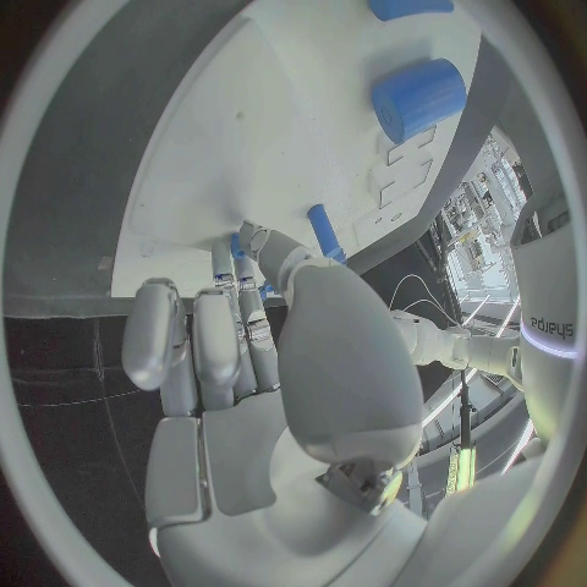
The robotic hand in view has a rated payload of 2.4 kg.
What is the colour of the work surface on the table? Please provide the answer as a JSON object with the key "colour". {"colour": "white"}
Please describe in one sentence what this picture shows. A robotic hand with jointed fingers is positioned beside a pale work surface on which several blue cylindrical objects are placed.
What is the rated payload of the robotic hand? The rated payload of the robotic hand is 2.4 kg.
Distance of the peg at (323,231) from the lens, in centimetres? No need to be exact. 14 cm
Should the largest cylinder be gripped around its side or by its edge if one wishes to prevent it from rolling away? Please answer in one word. Side
